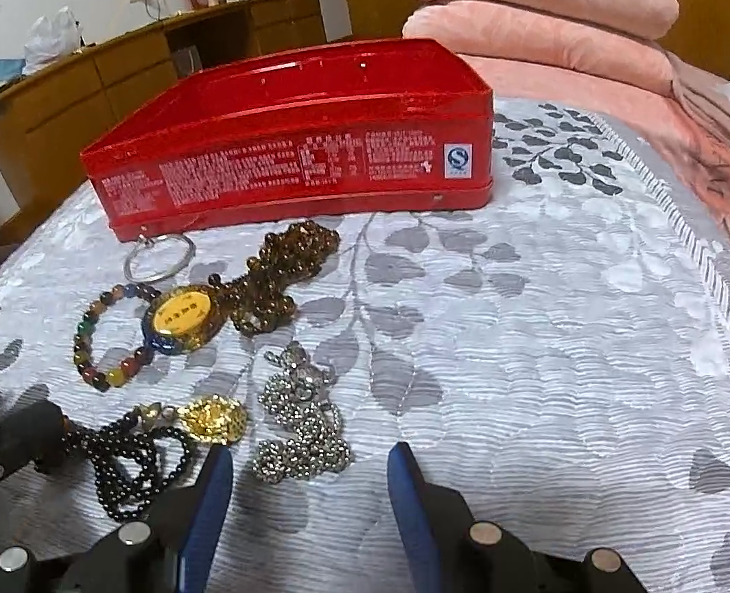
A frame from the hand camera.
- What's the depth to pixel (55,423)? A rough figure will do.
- 5 inches
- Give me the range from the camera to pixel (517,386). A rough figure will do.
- 6 inches
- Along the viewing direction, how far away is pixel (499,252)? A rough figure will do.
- 8 inches
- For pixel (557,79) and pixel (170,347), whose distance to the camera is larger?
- pixel (557,79)
